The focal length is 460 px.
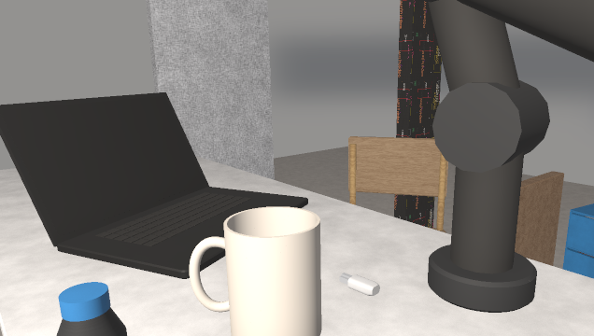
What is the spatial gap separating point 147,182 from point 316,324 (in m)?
0.53

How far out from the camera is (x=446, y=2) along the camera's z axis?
460mm

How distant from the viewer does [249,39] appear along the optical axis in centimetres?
184.6

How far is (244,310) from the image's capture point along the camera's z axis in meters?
0.41

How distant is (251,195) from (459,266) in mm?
486

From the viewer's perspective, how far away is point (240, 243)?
39.5 centimetres

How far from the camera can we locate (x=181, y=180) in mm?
920

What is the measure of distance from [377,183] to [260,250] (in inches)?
64.36

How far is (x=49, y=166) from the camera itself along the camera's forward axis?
707 mm

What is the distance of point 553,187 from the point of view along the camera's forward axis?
186.3cm

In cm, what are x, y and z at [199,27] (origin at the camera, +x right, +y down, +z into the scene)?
(-35.7, -51.6, 171.3)

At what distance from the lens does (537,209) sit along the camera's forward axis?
180.6cm

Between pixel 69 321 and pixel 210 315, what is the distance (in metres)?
0.20

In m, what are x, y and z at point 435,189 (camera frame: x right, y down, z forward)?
(0.585, 0.093, 1.904)

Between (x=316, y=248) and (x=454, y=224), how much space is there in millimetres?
185

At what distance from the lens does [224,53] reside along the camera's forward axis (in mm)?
1789

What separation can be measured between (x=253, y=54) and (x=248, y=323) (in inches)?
62.21

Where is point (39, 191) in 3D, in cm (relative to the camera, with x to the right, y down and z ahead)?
(-37.5, 3.5, 68.0)
